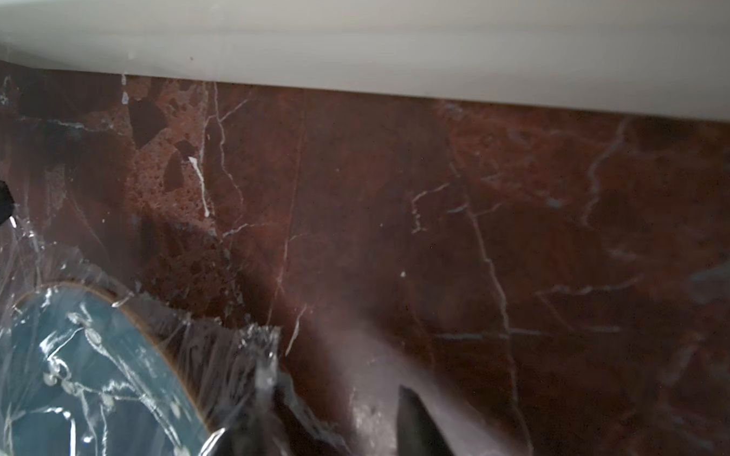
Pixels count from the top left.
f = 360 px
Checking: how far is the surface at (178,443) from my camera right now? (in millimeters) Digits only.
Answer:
115
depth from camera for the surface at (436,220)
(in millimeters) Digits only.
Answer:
111
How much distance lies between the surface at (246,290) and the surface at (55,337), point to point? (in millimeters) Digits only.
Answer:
82
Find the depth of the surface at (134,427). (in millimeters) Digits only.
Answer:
126
